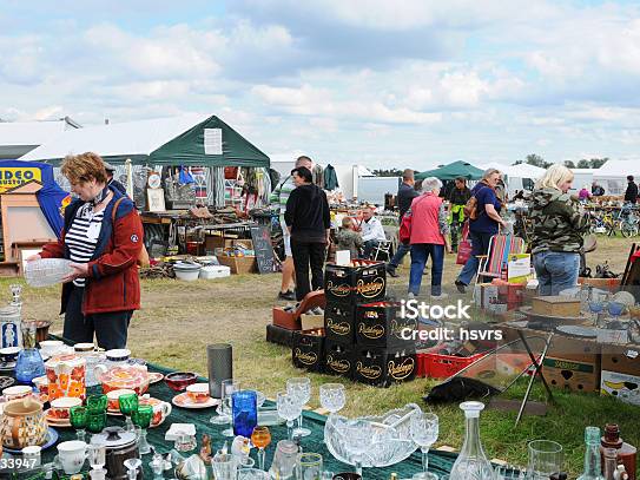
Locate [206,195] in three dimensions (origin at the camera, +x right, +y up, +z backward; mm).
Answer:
(-2069, 819, -12826)

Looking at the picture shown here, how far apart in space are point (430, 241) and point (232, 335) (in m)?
2.33

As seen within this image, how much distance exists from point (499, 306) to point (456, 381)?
1.86 meters

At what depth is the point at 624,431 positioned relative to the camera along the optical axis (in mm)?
3923

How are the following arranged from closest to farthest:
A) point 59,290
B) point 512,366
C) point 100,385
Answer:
1. point 100,385
2. point 512,366
3. point 59,290

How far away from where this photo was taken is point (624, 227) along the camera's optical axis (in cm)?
1775

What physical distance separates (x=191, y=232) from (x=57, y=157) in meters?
4.06

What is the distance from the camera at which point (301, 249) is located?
6.90m

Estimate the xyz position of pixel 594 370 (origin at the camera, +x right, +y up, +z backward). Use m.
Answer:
(1.79, -0.85, -4.57)

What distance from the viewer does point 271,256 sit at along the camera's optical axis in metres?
10.9

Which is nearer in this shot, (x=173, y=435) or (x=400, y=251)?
(x=173, y=435)

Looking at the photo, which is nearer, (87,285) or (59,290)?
(87,285)

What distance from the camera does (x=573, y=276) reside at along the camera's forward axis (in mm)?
5230

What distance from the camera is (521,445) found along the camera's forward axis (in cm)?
374

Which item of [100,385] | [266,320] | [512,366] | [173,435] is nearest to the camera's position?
[173,435]

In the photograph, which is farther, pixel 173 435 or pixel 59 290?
pixel 59 290

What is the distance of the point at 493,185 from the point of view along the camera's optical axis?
7.76 metres

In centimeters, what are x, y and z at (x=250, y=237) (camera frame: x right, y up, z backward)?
(-117, 4, -1177)

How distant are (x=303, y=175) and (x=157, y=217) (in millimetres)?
5411

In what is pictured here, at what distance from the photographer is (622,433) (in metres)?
3.87

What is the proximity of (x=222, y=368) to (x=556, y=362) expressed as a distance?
2.91m

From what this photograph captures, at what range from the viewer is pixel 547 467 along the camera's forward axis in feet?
5.84

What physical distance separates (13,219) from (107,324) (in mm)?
8018
